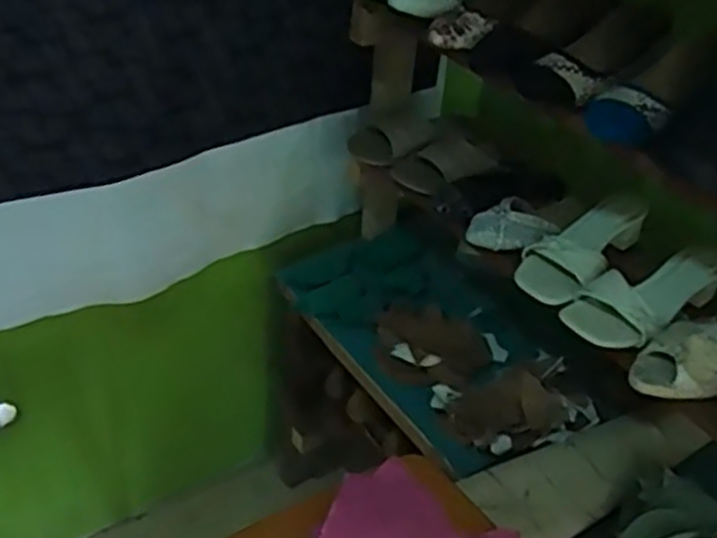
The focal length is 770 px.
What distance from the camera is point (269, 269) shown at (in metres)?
1.38

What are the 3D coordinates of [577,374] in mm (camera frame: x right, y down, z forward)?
(321, 154, 1176)

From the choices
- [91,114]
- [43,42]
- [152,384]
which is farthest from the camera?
[152,384]

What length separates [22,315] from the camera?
117.0 cm

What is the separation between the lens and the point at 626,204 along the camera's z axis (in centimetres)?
108.9

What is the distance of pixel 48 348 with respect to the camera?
1.24m

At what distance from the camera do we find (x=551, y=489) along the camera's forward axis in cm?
99.2

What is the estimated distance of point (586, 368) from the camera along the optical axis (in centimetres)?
117.8

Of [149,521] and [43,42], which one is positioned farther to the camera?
[149,521]

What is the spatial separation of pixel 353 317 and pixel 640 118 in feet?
1.89

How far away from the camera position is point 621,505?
3.249 feet

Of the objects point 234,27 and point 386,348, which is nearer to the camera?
point 234,27

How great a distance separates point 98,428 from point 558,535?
85.1 cm

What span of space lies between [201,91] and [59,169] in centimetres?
23.2

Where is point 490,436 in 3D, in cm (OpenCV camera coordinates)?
(18.0, 23.0, 109.2)

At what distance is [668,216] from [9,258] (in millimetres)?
934

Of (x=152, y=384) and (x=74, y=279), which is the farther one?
(x=152, y=384)

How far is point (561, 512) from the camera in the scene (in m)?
0.98

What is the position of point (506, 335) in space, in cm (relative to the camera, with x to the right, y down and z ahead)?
(24.0, 10.7, 129.7)

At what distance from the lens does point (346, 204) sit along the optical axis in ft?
4.67

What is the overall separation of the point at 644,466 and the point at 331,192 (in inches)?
26.33

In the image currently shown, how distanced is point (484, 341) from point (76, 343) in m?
0.67

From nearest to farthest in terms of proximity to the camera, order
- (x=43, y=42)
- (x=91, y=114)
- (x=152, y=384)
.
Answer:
(x=43, y=42) → (x=91, y=114) → (x=152, y=384)
